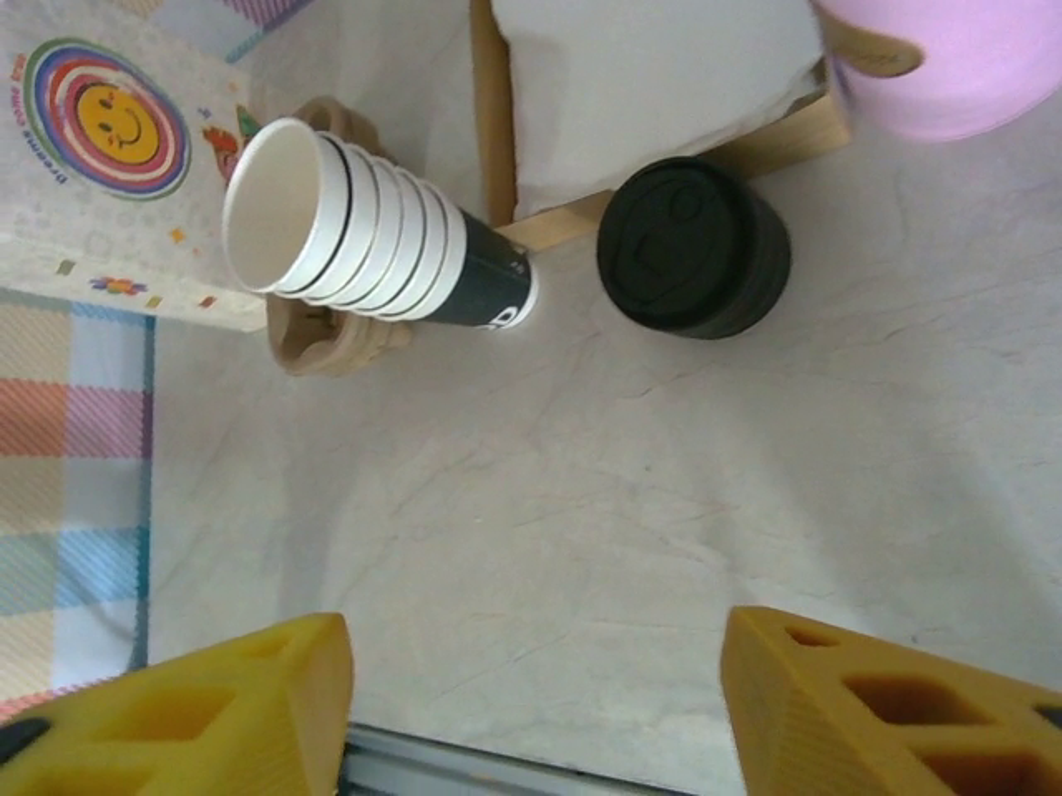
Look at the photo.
> Am I right that the black lid near <676, 239> is wider than 4.3 inches?
no
> How far does the black lid near <676, 239> lie from the point of view of this shot? In inches, please.
12.7
